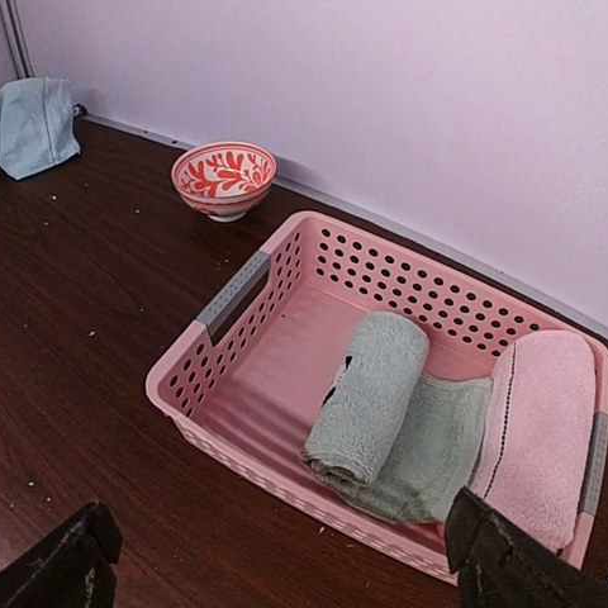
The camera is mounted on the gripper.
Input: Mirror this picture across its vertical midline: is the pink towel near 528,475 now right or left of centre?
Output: left
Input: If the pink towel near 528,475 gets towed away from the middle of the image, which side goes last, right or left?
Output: left
